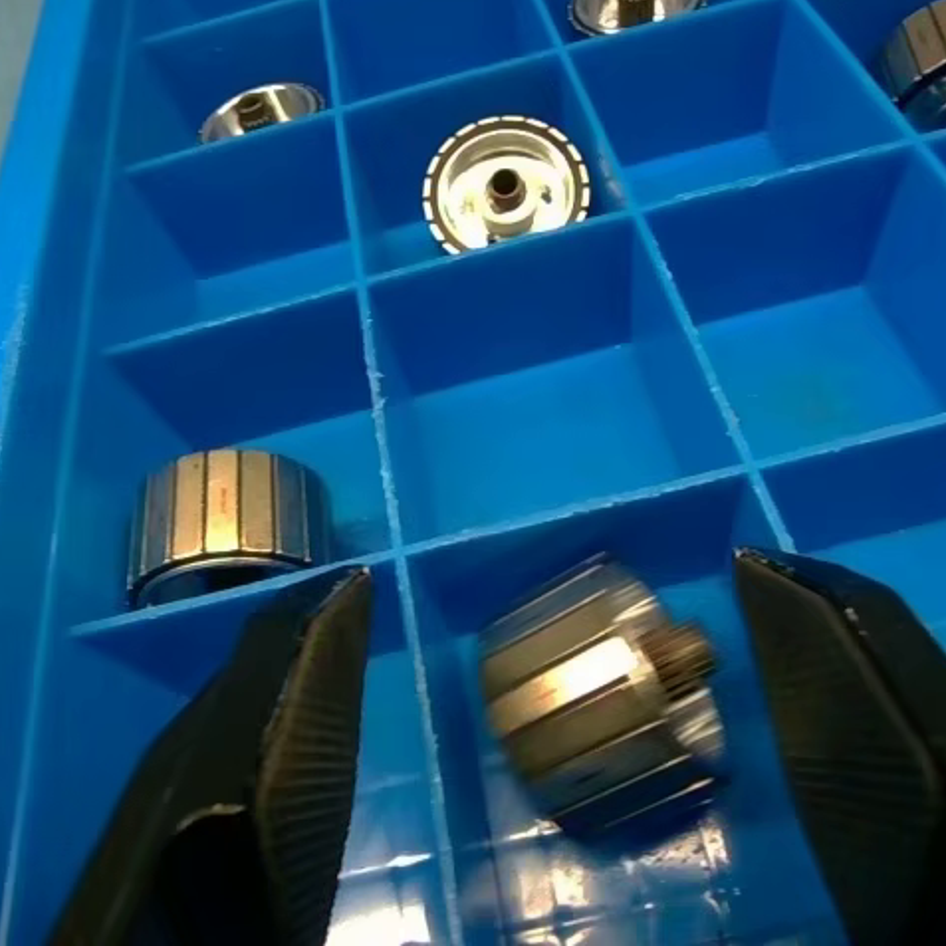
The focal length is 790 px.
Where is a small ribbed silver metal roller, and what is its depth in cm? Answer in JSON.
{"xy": [229, 518], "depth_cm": 12.7}
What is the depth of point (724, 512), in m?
0.12
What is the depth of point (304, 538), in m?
0.13
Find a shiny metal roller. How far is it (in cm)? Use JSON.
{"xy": [593, 687], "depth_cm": 10.7}
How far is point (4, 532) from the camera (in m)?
0.11
